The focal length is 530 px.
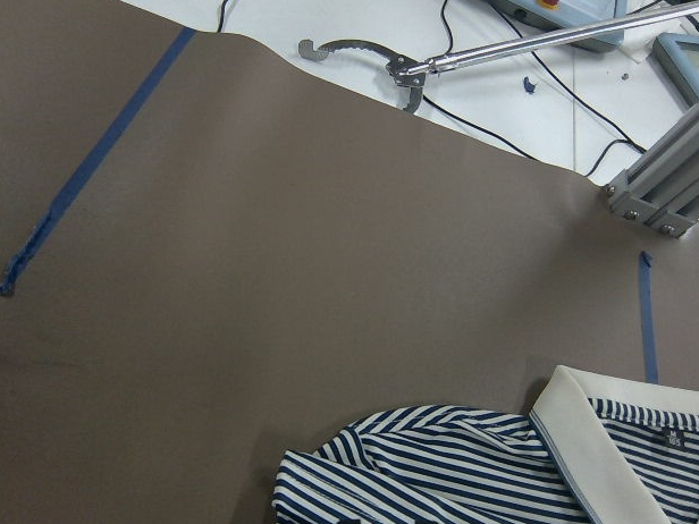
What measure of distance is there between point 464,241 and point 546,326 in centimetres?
8.2

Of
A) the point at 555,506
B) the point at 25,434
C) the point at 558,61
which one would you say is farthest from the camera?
the point at 558,61

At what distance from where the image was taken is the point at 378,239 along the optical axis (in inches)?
14.33

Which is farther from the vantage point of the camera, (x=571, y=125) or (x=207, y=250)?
(x=571, y=125)

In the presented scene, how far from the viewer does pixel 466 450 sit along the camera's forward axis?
0.977 feet

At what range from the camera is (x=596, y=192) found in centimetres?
44.7

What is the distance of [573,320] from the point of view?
14.67 inches

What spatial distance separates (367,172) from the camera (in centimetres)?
39.3

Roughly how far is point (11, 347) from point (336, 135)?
25.4 centimetres

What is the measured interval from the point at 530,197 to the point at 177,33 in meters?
0.31

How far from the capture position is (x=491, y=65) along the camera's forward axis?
2.281ft

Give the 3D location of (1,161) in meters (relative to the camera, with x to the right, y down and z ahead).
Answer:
(-0.211, -0.061, 0.321)

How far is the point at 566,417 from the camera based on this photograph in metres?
0.32

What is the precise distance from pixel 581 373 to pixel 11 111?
0.41 metres

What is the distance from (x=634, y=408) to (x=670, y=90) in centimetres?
63.4

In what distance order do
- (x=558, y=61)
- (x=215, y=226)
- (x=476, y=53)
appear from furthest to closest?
(x=558, y=61), (x=476, y=53), (x=215, y=226)

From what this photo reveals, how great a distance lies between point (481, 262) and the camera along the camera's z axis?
377 millimetres

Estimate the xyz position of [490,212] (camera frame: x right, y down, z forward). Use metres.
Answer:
(0.108, -0.038, 0.405)

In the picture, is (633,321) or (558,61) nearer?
(633,321)

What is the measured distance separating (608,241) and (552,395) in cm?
15.9

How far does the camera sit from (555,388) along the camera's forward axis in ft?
1.08

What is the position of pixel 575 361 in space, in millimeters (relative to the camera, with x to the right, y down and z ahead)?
(153, 67, 356)

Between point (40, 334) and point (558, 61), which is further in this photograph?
point (558, 61)
